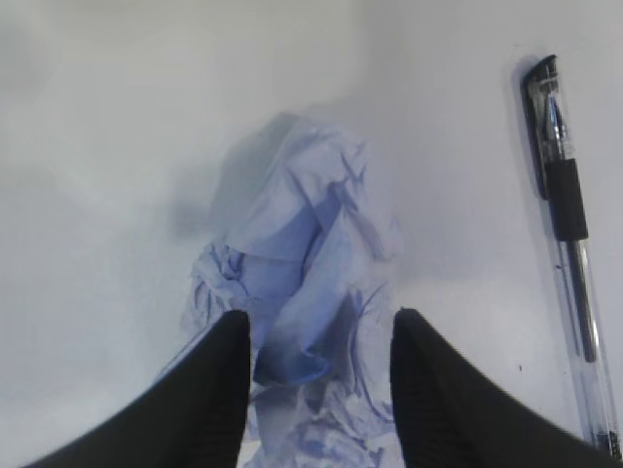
jaws-to-pen near (557, 168) translation: 8.8 cm right; 2.6 cm up; 7.4 cm forward
